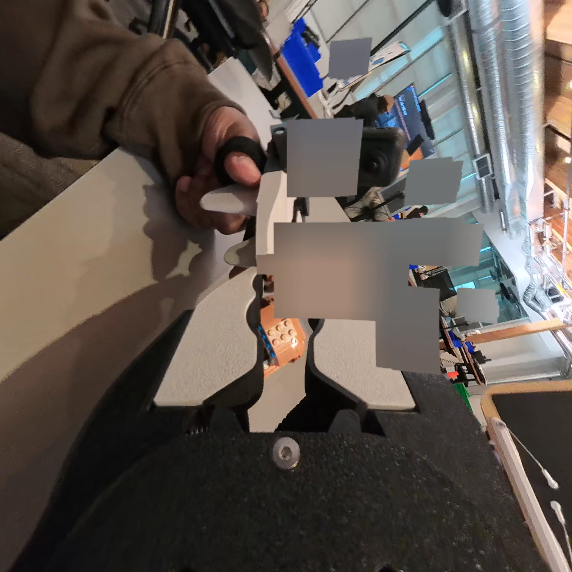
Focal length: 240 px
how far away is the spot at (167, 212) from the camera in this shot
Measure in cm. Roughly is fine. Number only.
22

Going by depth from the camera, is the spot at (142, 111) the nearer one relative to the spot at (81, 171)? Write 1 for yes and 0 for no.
1

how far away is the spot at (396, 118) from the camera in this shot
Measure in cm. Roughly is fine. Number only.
470

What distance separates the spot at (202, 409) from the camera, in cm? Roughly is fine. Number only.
6

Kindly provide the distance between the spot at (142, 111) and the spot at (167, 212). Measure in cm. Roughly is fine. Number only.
8

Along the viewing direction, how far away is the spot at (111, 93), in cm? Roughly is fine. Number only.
17

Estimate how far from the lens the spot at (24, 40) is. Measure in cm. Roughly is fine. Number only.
15

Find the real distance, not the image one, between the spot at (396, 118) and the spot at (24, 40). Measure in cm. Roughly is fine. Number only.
599

